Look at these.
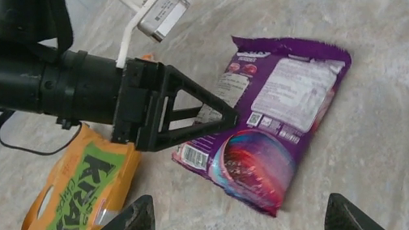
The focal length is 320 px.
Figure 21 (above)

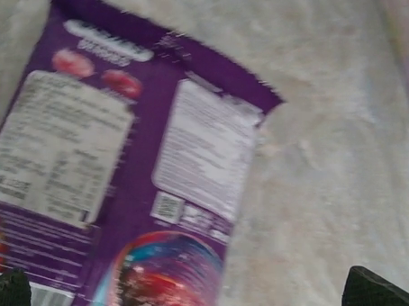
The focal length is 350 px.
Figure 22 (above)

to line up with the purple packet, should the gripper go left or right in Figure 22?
Left
